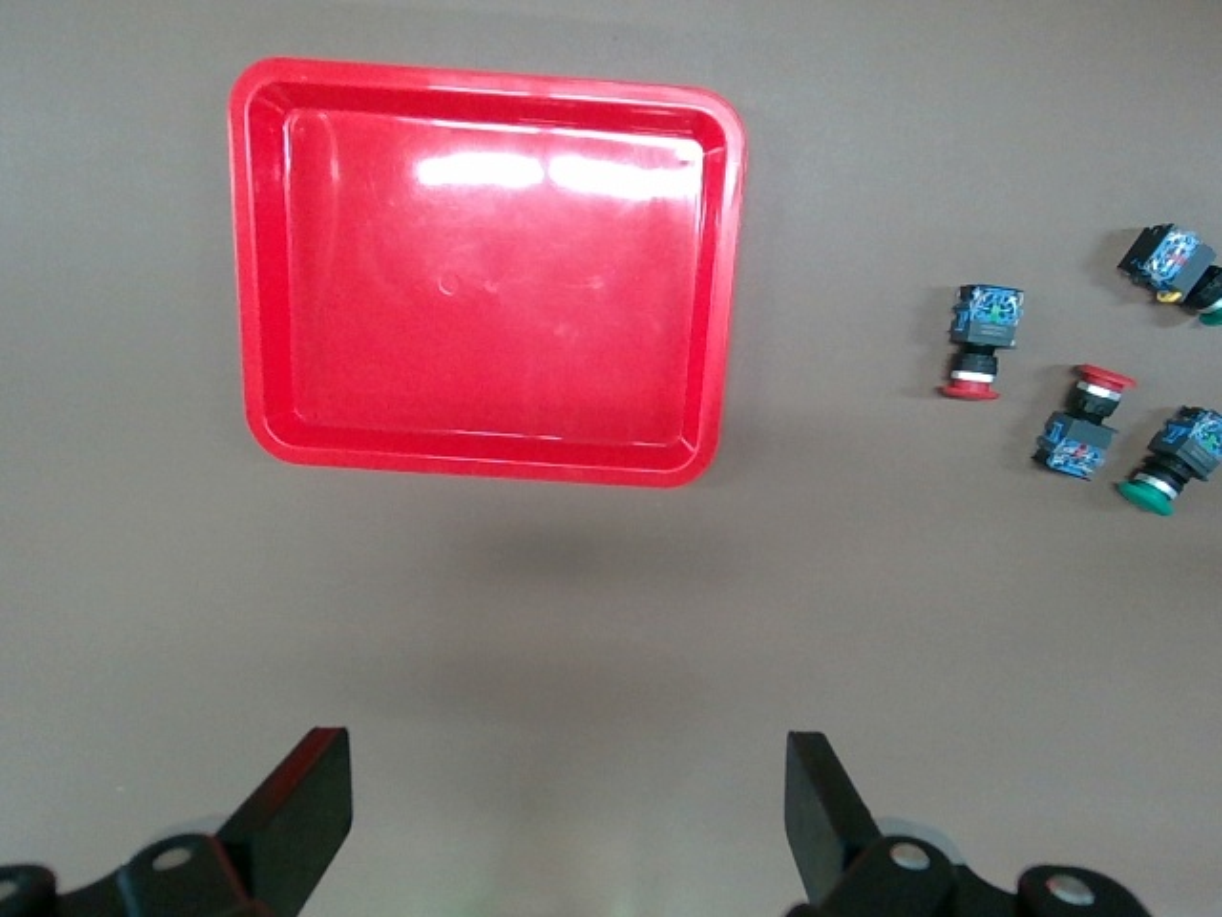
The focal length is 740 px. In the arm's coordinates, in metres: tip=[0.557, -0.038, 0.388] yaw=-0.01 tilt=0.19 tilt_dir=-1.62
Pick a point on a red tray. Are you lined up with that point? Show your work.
Red tray: pixel (485, 258)
Where the gripper would land: (605, 403)
Offset right in the image ~ -0.081 m
Offset up in the image ~ 0.103 m
Image right, in the arm's axes = (cos(yaw), sin(yaw)) = (cos(-0.01), sin(-0.01)) = (1.000, -0.010)
Image up, in the arm's axes = (-sin(yaw), cos(yaw)) = (0.010, 1.000)
Move = offset right * image right + offset up * image up = -0.081 * (1.000, -0.010) + 0.103 * (0.010, 1.000) = (-0.080, 0.104) m
New position = tip + move = (0.557, -0.038) + (-0.080, 0.104) = (0.477, 0.066) m
Distance to move = sqrt((-0.080)**2 + 0.104**2) = 0.131 m
Lined up (within 0.02 m)? 0.131 >= 0.02, so no
